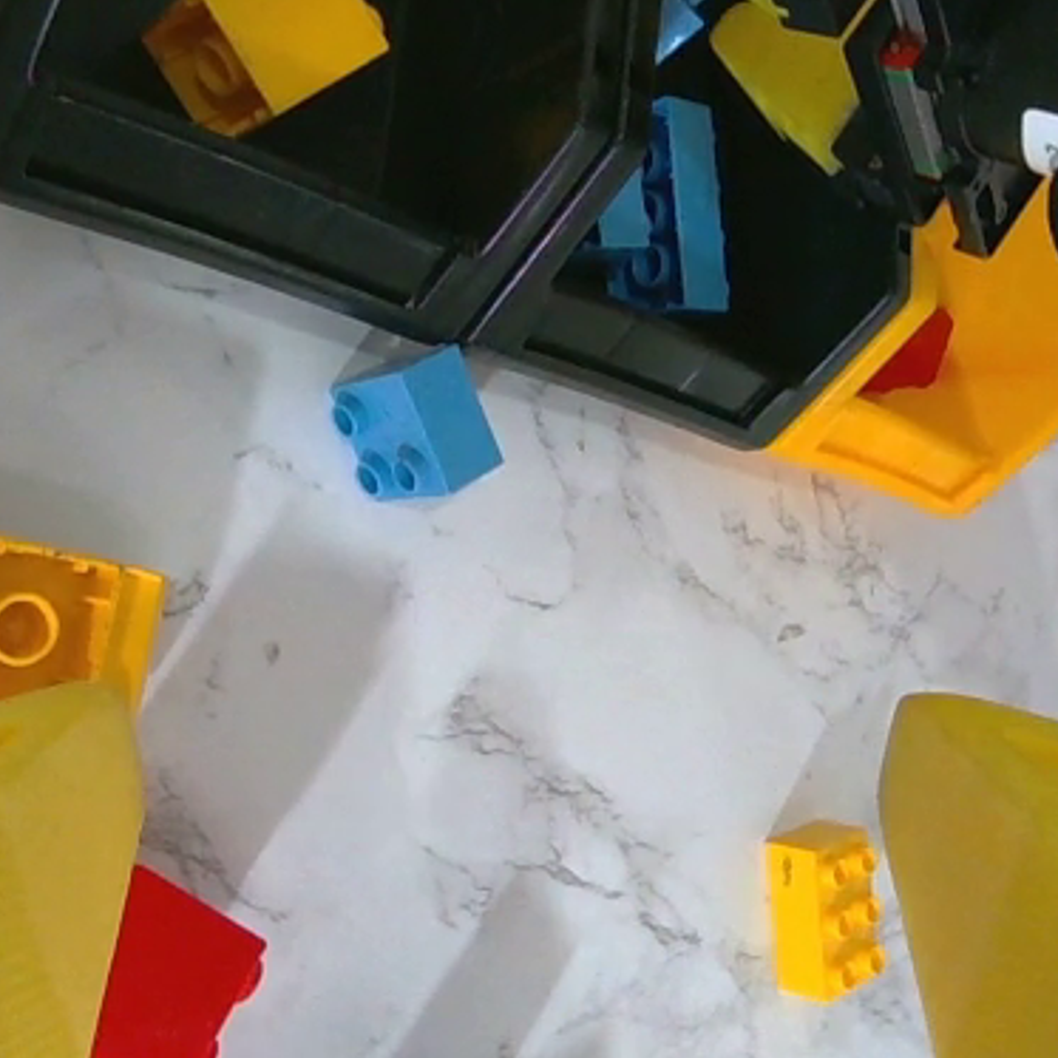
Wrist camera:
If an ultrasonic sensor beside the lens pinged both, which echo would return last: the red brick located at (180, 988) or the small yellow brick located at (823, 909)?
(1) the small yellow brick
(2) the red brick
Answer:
(1) the small yellow brick
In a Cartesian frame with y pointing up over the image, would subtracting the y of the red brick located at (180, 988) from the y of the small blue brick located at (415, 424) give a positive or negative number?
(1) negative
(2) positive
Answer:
(2) positive
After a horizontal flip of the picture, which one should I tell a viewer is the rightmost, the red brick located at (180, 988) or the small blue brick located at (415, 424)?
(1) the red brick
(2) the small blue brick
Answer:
(1) the red brick
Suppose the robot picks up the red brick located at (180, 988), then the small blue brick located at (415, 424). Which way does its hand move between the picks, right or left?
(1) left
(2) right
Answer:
(2) right
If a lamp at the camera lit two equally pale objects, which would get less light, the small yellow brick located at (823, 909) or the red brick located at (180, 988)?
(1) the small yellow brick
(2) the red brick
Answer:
(1) the small yellow brick
